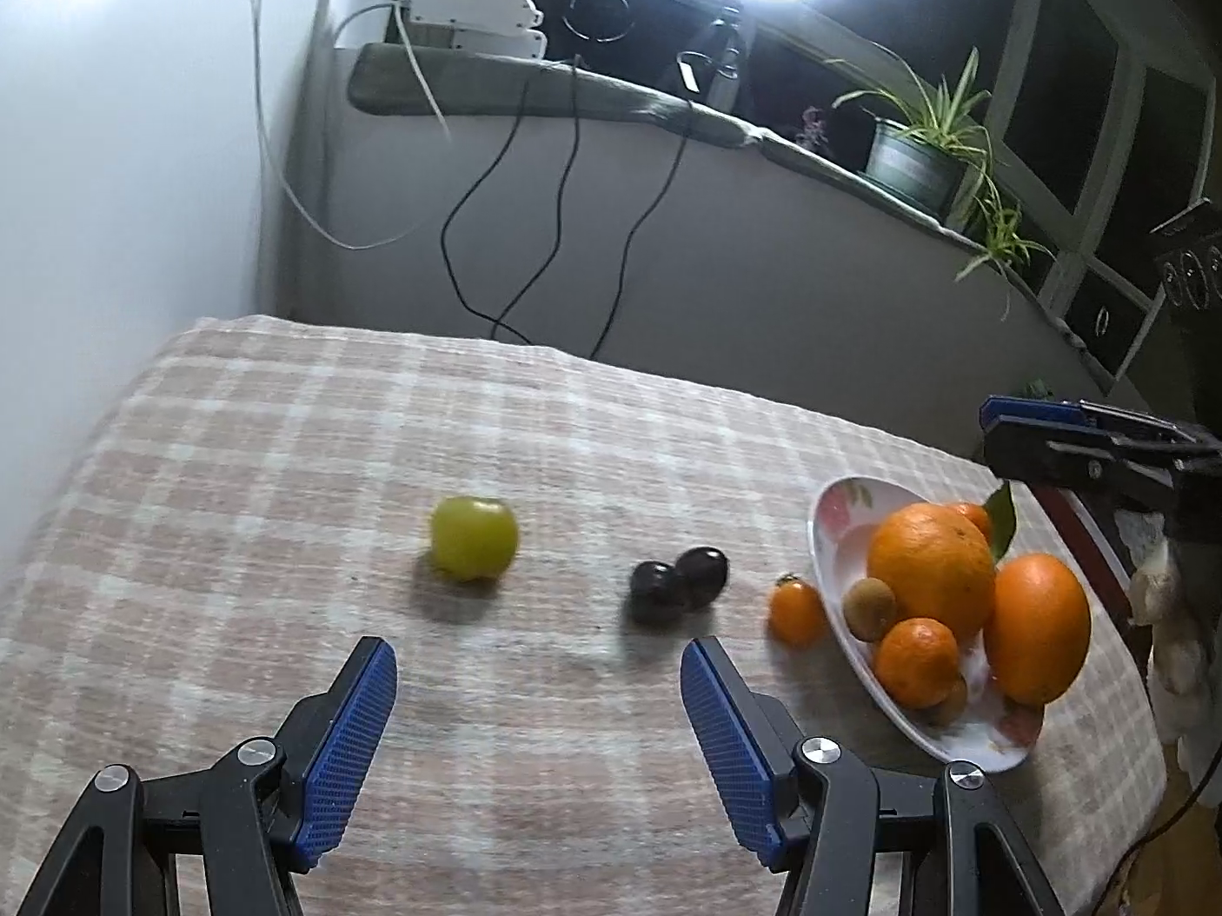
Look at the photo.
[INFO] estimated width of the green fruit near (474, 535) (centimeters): 3.3
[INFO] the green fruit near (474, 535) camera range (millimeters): 189
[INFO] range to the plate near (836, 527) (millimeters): 235
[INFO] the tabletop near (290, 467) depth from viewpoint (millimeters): 218
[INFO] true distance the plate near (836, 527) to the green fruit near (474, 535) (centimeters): 17.6
